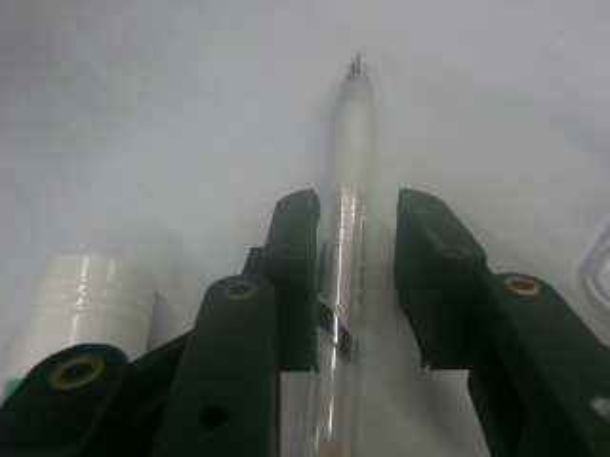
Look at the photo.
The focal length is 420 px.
Check if the white counter at x=115, y=115 is closer to camera than the surface at x=48, y=298. (Y/N)
=> N
Looking at this photo, what's the depth of the surface at x=86, y=58?
=> 15.6 cm
Estimate the distance from the camera to the surface at x=328, y=46.
=> 14.6 cm
Which is the more distant of the surface at x=325, y=256 and the surface at x=248, y=101?
=> the surface at x=248, y=101
Give me the depth of the surface at x=506, y=284.
=> 6.9 cm
Find the distance between the surface at x=302, y=44 and the camera.
=> 14.8 cm
